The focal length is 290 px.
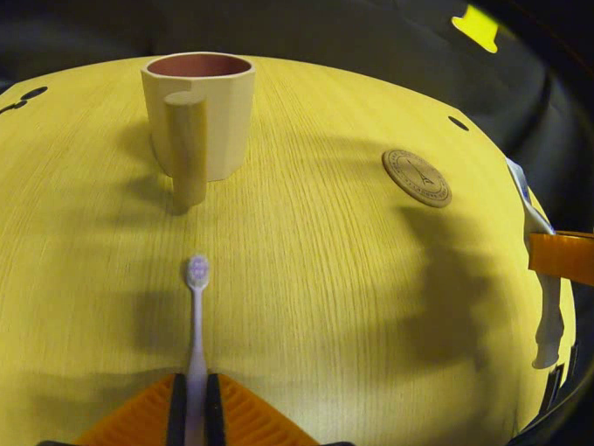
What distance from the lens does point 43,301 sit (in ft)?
0.375

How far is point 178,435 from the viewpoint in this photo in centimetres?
6.4

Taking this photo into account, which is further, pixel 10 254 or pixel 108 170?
pixel 108 170

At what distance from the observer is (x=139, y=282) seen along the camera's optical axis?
145mm

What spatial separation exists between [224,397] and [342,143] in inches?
10.96

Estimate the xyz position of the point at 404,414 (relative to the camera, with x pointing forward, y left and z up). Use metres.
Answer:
(0.138, -0.088, -0.132)

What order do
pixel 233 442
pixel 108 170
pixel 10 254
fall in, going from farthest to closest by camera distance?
1. pixel 108 170
2. pixel 10 254
3. pixel 233 442

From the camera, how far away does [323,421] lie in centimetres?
12.4

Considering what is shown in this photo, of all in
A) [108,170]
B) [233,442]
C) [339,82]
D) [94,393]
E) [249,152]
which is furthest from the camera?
[339,82]

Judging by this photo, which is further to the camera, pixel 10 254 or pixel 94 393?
pixel 10 254

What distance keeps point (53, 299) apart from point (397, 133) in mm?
422

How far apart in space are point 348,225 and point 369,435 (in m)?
0.169

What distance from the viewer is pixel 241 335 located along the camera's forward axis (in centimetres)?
14.4

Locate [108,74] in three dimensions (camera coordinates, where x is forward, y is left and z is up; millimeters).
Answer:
(313, 258, 287)

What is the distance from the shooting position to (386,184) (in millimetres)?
269

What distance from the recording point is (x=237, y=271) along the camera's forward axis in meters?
0.169

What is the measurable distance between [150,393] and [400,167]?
0.314m

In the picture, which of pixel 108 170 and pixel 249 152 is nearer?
pixel 108 170

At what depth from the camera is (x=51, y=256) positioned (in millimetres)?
134

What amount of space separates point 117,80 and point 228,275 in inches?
14.74

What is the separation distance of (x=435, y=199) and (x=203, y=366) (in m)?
0.280

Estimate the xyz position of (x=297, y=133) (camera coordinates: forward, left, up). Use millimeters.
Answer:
(283, -6, 106)

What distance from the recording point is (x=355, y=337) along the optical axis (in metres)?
0.164
